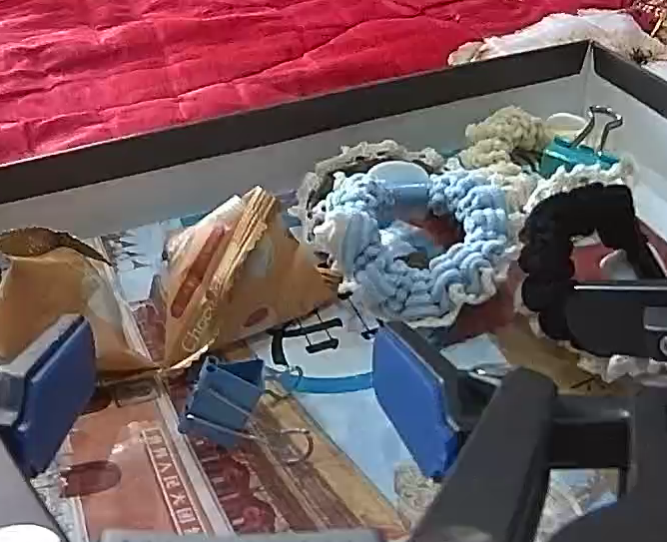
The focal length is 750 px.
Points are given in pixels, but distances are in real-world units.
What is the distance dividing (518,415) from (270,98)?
0.281 meters

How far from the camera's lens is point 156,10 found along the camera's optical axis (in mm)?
459

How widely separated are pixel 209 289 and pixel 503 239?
8.7 centimetres

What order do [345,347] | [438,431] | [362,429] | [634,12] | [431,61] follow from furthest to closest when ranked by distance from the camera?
[634,12]
[431,61]
[345,347]
[362,429]
[438,431]

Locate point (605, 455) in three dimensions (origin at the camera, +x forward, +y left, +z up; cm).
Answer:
(9.6, -3.8, -2.6)

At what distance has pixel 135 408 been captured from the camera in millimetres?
200

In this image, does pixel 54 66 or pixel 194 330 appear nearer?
pixel 194 330

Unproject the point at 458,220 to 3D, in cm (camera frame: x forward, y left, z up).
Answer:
(23.2, -4.0, 1.5)

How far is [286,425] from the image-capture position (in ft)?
0.649

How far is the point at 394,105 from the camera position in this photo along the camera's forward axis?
28.5cm

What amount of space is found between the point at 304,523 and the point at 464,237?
10.0 cm

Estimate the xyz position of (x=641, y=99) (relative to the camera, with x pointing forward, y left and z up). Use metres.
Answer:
(0.292, -0.133, 0.068)

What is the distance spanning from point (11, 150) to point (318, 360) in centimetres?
19.5

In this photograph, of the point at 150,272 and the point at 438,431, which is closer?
the point at 438,431

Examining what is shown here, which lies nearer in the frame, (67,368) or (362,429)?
(67,368)

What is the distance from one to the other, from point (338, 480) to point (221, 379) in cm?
4.0

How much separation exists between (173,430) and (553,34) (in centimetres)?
31.3

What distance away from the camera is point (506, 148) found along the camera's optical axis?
273 millimetres

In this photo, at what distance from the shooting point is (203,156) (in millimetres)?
264

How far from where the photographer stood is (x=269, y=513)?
0.176m

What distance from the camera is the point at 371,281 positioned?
210mm

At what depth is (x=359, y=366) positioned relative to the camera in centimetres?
21.4

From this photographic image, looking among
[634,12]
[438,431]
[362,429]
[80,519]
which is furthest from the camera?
[634,12]
